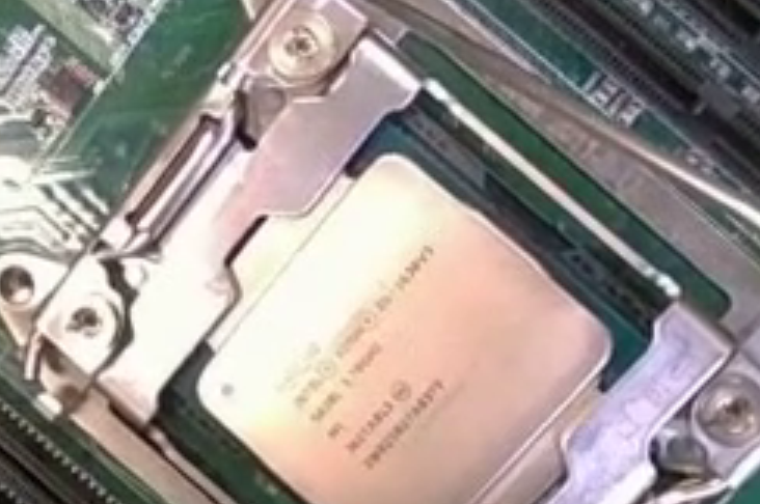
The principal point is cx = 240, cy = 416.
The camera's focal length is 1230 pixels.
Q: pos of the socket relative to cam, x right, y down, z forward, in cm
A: (6.1, 0.1, 15.0)
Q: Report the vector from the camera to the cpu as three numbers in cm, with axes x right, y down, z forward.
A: (2.1, -0.3, 15.7)
